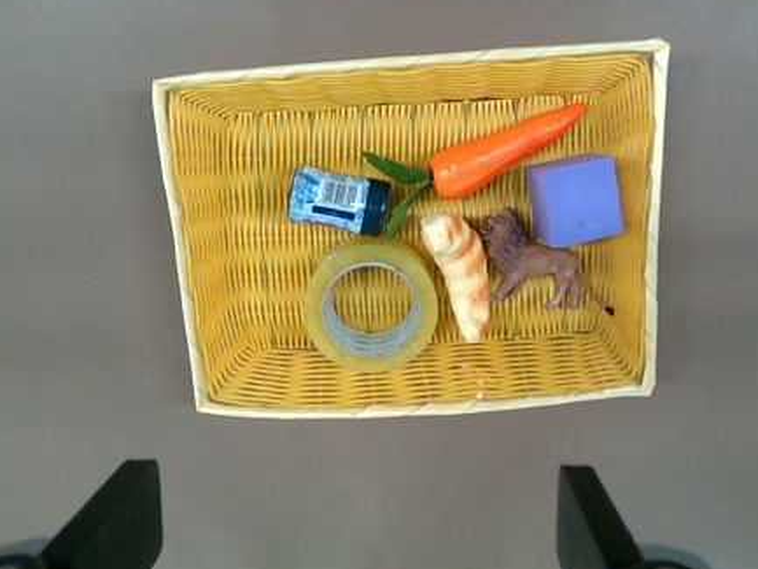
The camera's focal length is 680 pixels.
If the gripper slid straight sideways into the toy carrot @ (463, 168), which side of the toy carrot, as the camera sees it, would not take the hit, left or right? Right
Cropping away the lower part of the picture bit by bit, which of the tape or the toy carrot is the last to remain? The toy carrot
If the photo were a map with north at the top, would the toy carrot be north of the tape? Yes
